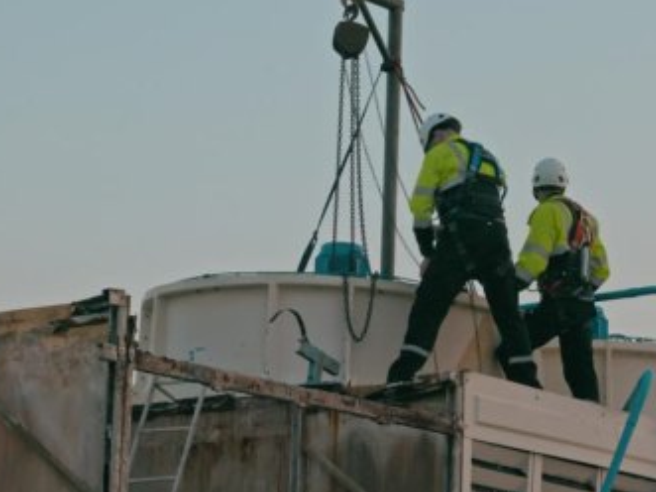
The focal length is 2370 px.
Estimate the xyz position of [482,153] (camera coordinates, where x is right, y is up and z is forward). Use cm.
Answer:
(106, 63, 1625)

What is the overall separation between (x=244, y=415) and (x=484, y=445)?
2.22 metres

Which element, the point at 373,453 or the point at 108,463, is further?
the point at 373,453

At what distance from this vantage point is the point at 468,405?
15.1m

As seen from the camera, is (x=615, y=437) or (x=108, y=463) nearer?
(x=108, y=463)

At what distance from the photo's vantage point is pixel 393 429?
15.7 meters

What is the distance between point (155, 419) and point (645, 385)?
3.56m

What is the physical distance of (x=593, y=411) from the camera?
52.4 feet

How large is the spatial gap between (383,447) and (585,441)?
136cm

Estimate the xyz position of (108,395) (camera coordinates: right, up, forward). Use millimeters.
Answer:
(-1242, -845, 13353)

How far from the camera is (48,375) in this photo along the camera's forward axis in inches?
545

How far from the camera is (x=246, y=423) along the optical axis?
54.9 ft

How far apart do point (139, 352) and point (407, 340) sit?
286cm

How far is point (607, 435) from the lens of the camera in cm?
1603

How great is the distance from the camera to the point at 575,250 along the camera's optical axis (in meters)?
16.8

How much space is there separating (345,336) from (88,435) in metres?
3.58

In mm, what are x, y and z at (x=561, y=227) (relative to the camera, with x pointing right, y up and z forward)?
(1654, 133, 16814)

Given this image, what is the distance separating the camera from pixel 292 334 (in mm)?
16710

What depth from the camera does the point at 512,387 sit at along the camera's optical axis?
50.8 ft

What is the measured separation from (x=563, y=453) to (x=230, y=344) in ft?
8.68

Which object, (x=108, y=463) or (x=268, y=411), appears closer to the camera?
(x=108, y=463)
